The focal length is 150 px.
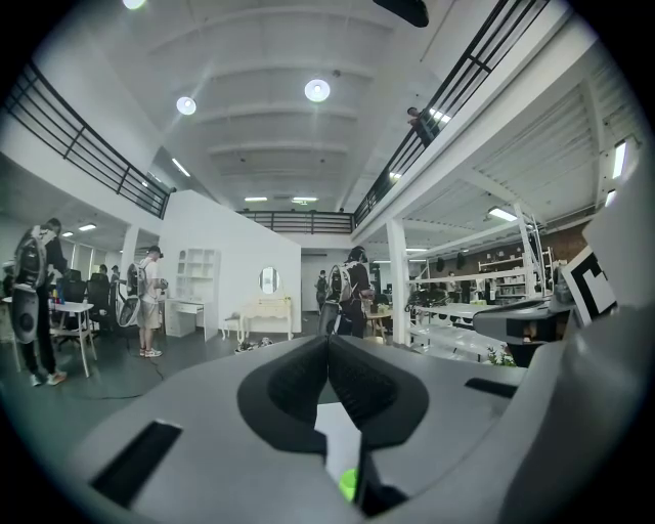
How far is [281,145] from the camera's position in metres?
5.182

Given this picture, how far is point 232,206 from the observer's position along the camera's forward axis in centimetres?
819.1

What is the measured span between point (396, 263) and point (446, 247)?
107.8 centimetres

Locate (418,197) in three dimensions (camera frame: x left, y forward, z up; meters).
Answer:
(-1.439, 2.087, 0.928)

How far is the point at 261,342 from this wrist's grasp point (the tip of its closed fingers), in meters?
3.046

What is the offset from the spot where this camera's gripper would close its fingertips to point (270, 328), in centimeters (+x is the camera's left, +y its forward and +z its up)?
(122.5, 315.7, -156.0)

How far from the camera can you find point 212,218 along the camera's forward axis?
344.0 centimetres

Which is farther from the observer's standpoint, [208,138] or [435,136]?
[208,138]

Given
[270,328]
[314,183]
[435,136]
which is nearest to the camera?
[435,136]

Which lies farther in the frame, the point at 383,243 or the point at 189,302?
the point at 383,243

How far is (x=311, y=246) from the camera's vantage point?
527.5 cm

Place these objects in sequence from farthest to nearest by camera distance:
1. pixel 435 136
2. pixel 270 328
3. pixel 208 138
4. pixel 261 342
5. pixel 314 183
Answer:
pixel 314 183 → pixel 208 138 → pixel 270 328 → pixel 261 342 → pixel 435 136

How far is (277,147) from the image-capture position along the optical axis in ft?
17.202

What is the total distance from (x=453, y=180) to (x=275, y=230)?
5.111 metres

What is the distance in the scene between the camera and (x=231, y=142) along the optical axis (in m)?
4.667

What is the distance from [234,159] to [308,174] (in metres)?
3.398

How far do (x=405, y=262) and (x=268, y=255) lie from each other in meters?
2.948

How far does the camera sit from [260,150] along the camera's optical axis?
5304mm

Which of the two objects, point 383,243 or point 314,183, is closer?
point 383,243

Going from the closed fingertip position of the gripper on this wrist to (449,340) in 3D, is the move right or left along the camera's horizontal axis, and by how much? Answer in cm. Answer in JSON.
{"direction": "right", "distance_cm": 173.8}

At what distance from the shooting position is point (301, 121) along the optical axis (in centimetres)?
419.3

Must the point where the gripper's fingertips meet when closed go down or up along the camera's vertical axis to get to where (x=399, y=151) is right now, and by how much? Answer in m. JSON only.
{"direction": "up", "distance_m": 2.194}

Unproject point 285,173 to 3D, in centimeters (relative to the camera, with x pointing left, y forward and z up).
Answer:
(184.8, 673.5, 398.2)

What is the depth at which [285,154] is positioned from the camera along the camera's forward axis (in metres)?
5.582

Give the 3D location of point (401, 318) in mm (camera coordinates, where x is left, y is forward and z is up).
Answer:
(-1404, 2541, -1115)

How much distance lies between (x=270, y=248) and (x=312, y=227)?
2.246 meters

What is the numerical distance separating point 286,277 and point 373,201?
10.402 feet
